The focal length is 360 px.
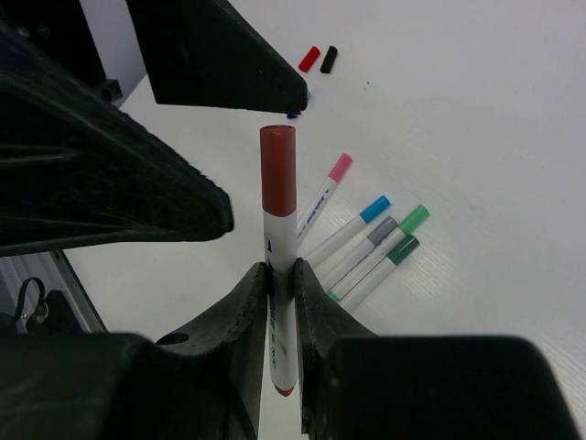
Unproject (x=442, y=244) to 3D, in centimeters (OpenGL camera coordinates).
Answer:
(13.1, -1.9, -32.0)

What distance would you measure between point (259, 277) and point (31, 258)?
57.1cm

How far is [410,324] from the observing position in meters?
0.31

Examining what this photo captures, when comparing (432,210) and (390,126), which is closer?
(432,210)

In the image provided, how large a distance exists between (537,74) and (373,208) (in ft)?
0.63

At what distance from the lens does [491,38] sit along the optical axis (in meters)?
0.35

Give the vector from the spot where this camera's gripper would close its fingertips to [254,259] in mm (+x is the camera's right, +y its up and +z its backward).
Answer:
(-39, -21, -242)

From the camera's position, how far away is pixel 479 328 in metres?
0.29

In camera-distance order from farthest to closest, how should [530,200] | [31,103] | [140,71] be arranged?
[140,71]
[530,200]
[31,103]

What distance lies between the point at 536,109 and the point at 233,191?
314mm

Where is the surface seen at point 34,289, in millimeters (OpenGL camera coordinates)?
(-377, -96, -517)

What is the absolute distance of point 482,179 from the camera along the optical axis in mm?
321

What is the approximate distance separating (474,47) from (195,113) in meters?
0.34

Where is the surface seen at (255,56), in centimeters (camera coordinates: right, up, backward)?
(-1.6, 6.7, -14.6)

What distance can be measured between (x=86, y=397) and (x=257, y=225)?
371 millimetres

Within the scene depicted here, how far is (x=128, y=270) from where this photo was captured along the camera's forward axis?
0.46m

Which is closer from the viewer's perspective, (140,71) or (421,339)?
(421,339)

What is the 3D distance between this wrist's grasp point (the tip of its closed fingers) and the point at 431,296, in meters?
0.21

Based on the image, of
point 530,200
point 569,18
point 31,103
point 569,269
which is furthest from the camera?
point 569,18

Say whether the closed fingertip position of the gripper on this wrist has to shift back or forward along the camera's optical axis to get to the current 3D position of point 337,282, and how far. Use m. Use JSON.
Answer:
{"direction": "forward", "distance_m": 0.194}

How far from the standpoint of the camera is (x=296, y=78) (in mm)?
148

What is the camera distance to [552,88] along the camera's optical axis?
12.53 inches

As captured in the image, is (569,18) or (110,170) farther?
(569,18)

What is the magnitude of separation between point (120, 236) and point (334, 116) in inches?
13.50

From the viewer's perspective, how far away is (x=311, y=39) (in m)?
0.44

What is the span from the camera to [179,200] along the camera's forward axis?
0.08 meters

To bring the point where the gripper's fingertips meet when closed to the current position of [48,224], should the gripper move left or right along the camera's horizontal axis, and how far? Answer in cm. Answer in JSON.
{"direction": "left", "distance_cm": 5.7}
